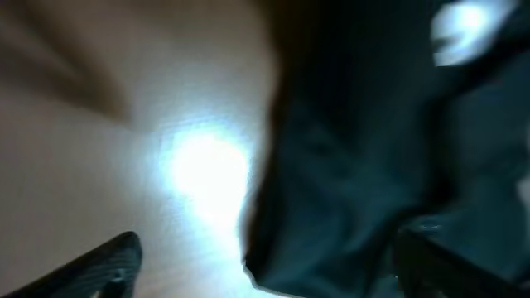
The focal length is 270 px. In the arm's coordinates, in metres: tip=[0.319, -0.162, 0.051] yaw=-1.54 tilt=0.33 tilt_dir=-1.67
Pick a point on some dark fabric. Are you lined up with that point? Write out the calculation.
Dark fabric: pixel (400, 153)
Where the gripper would land: (229, 159)
Offset right in the image ≈ 0.107 m
Offset up in the image ≈ -0.007 m (as if seen from straight overhead; perspective puts the point's pixel above the landing spot)
Image right, in the arm's axes = (cos(yaw), sin(yaw)) = (cos(-1.54), sin(-1.54)) = (0.031, -1.000)
Image up, in the arm's axes = (-sin(yaw), cos(yaw)) = (1.000, 0.031)
Move = offset right × image right + offset up × image up = 0.107 × (0.031, -1.000) + (-0.007) × (1.000, 0.031) = (-0.004, -0.107) m
New position = tip + move = (0.319, -0.162) + (-0.004, -0.107) = (0.315, -0.269) m
Distance to move = √((-0.004)² + (-0.107)²) = 0.107 m
Lined up (within 0.02 m)? 0.107 ≥ 0.02, so no
